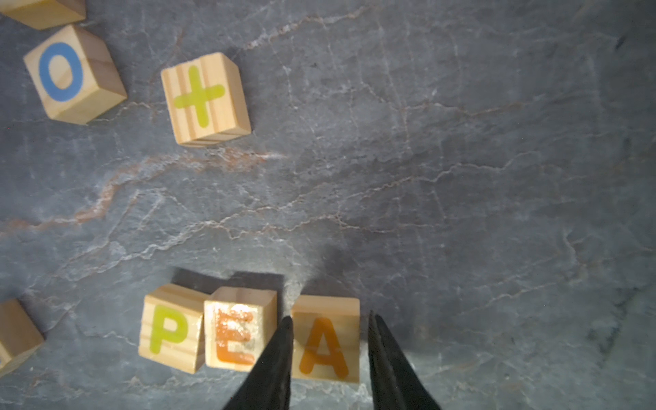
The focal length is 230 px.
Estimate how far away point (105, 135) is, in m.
0.118
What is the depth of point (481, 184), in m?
0.099
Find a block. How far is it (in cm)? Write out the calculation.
Location: (203, 91)
Opposite edges: (168, 109), (243, 92)
Size in pixels = √((243 - 168)² + (109 - 92)²) = 77 px
Physical size ≈ 3.2 cm
Depth = focal length · physical size / size in pixels = 230 · 3.2 / 77 = 9.6 cm
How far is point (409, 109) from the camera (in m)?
0.100
